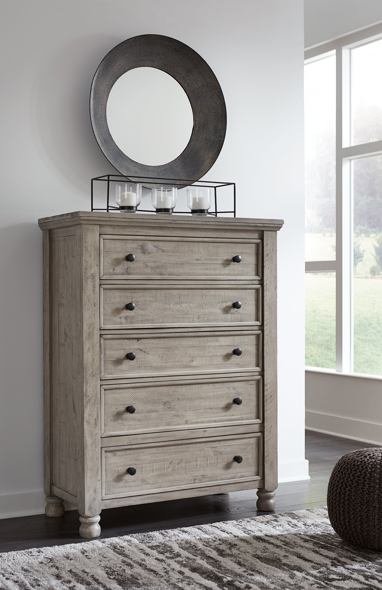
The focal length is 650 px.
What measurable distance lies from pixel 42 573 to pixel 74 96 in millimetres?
1919

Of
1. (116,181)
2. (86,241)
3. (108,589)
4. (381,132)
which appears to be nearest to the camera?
(108,589)

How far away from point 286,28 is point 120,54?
982 millimetres

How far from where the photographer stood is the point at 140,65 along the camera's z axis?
9.55 ft

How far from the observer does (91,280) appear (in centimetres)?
238

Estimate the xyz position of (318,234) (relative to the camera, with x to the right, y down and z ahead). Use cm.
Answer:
(94, -45, 479)

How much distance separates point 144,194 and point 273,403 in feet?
3.64

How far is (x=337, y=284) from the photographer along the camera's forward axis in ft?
15.0

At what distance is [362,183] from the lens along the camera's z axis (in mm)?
4477

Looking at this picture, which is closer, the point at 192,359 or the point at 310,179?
the point at 192,359

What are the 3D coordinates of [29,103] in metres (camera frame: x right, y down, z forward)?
(-0.68, -0.81, 2.75)

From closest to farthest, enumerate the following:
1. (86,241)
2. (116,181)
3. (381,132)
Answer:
(86,241)
(116,181)
(381,132)

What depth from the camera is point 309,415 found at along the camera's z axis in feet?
15.3

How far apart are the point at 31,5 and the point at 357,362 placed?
306 cm

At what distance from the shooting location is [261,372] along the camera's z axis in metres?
2.74

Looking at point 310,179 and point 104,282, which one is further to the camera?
point 310,179

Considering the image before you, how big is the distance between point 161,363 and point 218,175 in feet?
3.58

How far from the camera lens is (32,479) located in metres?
2.75

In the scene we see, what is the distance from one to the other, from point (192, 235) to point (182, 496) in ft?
3.38

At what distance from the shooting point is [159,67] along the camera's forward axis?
116 inches

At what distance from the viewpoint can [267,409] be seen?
2.73m

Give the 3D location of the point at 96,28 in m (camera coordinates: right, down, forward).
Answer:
(-0.42, -1.18, 2.87)

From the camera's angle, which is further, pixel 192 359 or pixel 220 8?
pixel 220 8
